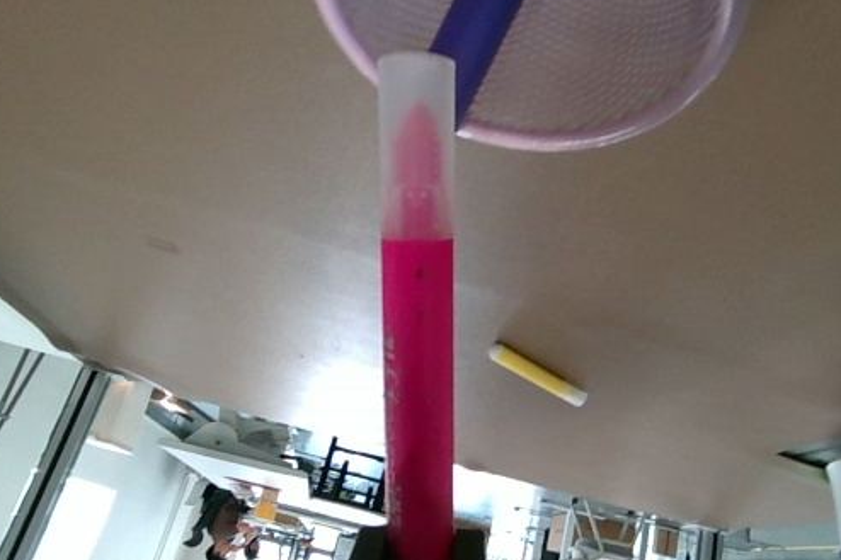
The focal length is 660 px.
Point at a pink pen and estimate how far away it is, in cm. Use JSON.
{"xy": [414, 79], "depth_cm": 11.8}
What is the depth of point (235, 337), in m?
0.763
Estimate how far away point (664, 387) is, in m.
0.605
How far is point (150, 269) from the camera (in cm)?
60.9
